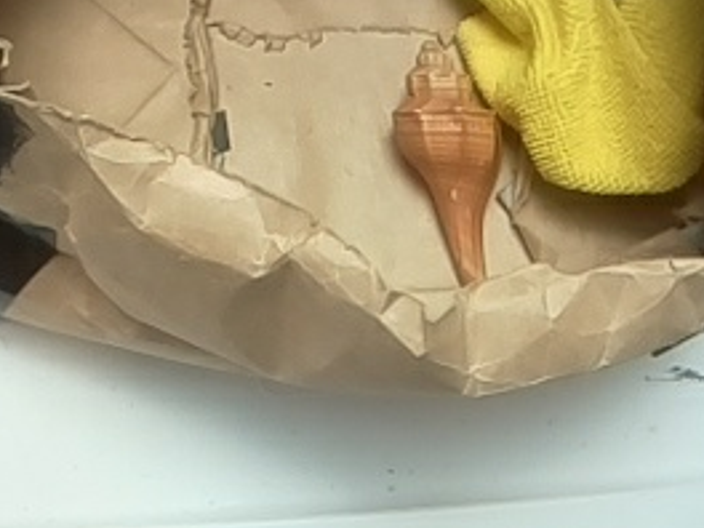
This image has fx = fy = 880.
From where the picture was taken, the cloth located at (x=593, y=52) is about 271 mm away.
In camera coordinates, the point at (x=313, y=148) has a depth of 290 mm.
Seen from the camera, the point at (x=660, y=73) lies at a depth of 263 mm.
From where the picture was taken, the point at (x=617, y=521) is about 281 mm away.
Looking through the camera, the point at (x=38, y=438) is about 266 mm away.
